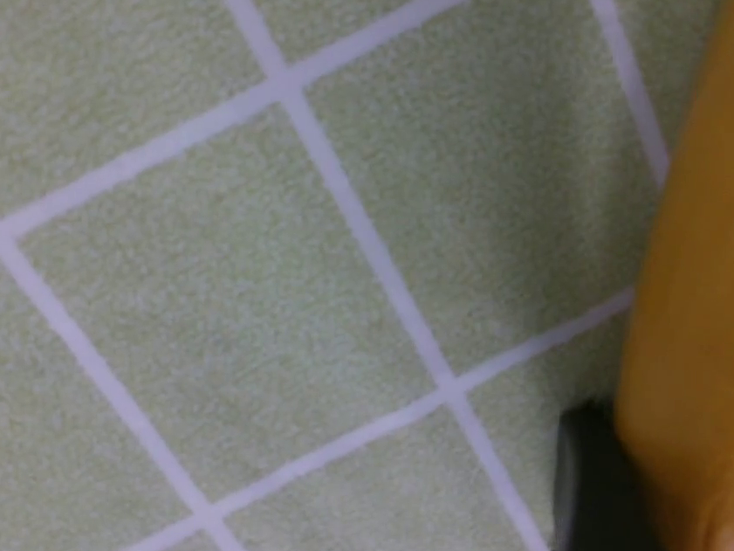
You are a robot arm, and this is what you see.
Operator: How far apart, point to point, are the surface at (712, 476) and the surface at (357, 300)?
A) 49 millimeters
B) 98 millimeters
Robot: A
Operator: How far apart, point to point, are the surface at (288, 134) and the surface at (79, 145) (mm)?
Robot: 25 millimeters
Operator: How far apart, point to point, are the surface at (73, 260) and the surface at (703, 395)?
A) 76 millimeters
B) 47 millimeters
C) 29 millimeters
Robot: A
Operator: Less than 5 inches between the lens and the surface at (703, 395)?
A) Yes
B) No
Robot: A
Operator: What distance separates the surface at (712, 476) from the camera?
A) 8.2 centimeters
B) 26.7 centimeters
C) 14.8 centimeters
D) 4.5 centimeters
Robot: A
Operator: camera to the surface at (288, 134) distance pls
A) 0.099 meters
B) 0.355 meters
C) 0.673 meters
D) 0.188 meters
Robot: A
